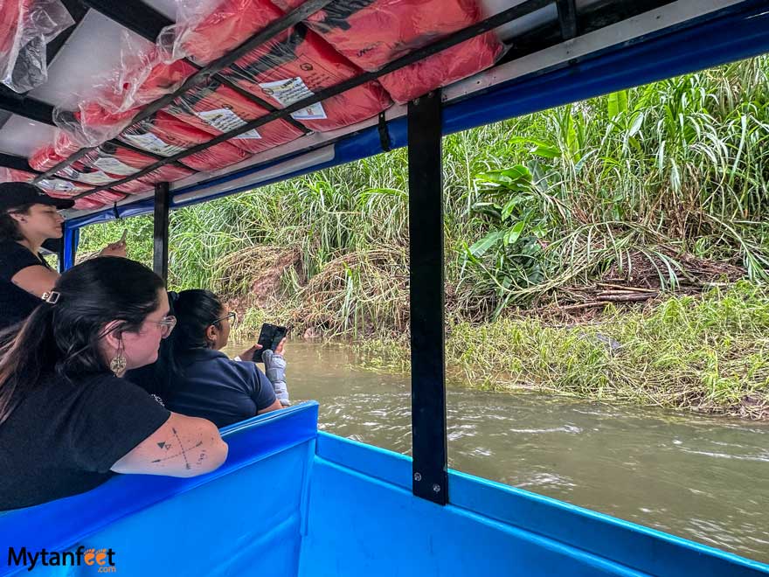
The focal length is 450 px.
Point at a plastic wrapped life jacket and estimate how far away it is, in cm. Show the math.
Position in the image: (231, 116)
Edges: (176, 99), (294, 139)
Span in the image = sqrt((294 - 176)**2 + (139 - 99)**2) = 125 px
Real span ~ 45.1 cm
Depth = focal length * real span / span in the image = 450 * 45.1 / 125 = 162.4 cm
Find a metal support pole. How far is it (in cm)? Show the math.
Position in the image: (426, 301)
Edges: (422, 98), (432, 500)
Span in the image = sqrt((432 - 422)**2 + (500 - 98)**2) = 402 px
Real span ~ 134.2 cm
Depth = focal length * real span / span in the image = 450 * 134.2 / 402 = 150.2 cm
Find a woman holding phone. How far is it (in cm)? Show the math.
Position in the image: (214, 369)
Edges: (170, 297), (256, 414)
Span in the image = sqrt((256 - 170)**2 + (414 - 297)**2) = 145 px
Real span ~ 55.8 cm
Depth = focal length * real span / span in the image = 450 * 55.8 / 145 = 173.2 cm
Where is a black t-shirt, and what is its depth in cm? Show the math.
Position in the image: (218, 388)
Edges: (169, 383), (274, 394)
Span in the image = sqrt((274 - 169)**2 + (394 - 383)**2) = 106 px
Real span ~ 40.1 cm
Depth = focal length * real span / span in the image = 450 * 40.1 / 106 = 170.2 cm
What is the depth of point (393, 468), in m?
1.59
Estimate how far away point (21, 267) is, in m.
1.70
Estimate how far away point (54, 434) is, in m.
1.06
